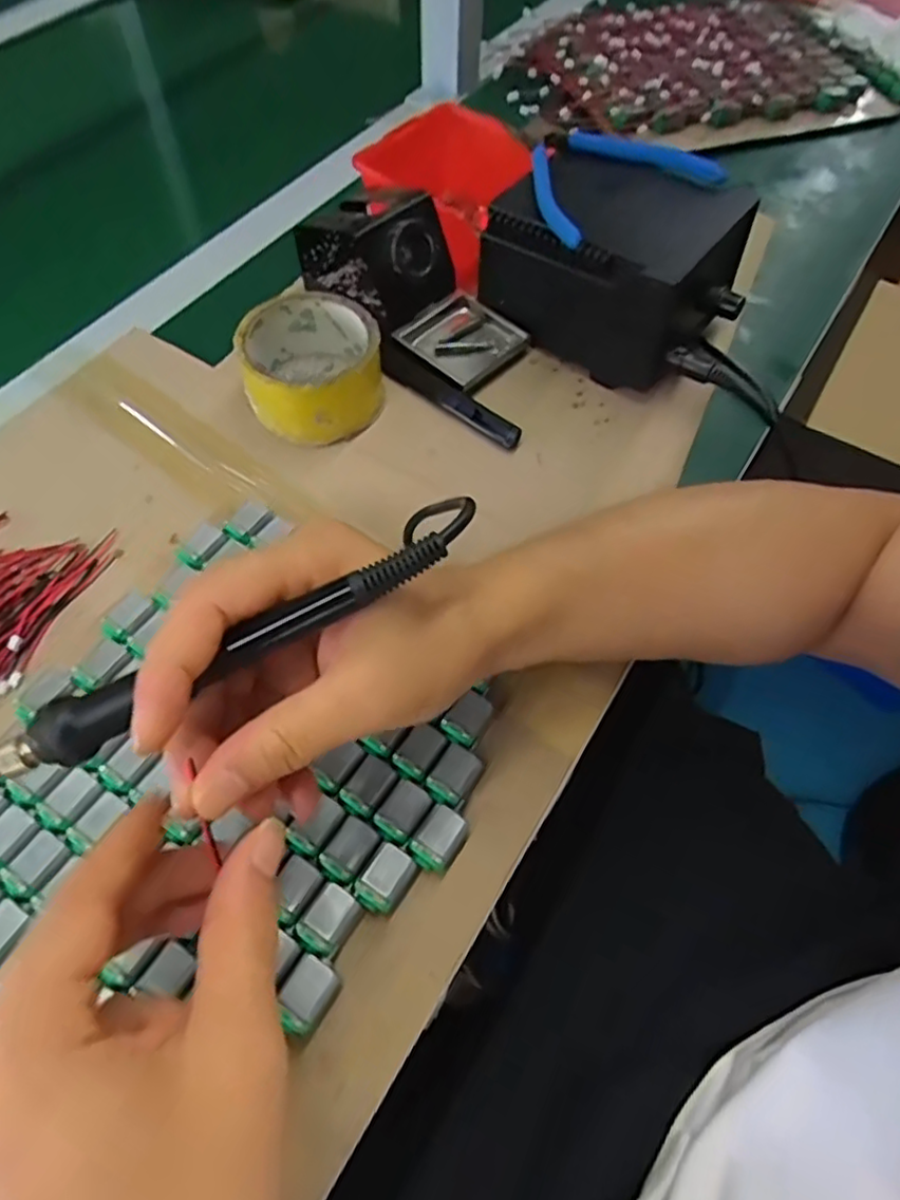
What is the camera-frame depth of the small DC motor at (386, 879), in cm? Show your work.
Opposite edges: (406, 853), (366, 909)
Physical size parallel to the image plane ~ 3.1 cm
Size in pixels = sqrt((406 - 366)**2 + (909 - 853)**2) = 69 px
Focal length ~ 690 px
Depth = focal length * physical size / size in pixels = 690 * 3.1 / 69 = 31.0 cm
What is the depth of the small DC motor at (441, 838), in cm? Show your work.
Opposite edges: (457, 813), (421, 867)
Physical size parallel to the image plane ~ 3.0 cm
Size in pixels = sqrt((457 - 421)**2 + (867 - 813)**2) = 65 px
Depth = focal length * physical size / size in pixels = 690 * 3.0 / 65 = 31.8 cm
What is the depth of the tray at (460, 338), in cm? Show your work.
Opposite edges: (391, 335), (529, 344)
Physical size parallel to the image plane ~ 9.5 cm
Size in pixels = sqrt((529 - 391)**2 + (344 - 335)**2) = 138 px
Depth = focal length * physical size / size in pixels = 690 * 9.5 / 138 = 47.5 cm
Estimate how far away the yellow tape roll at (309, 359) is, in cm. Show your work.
Opposite edges: (308, 291), (308, 446)
Physical size parallel to the image plane ~ 9.8 cm
Size in pixels = 446 - 291 = 155 px
Depth = focal length * physical size / size in pixels = 690 * 9.8 / 155 = 43.6 cm
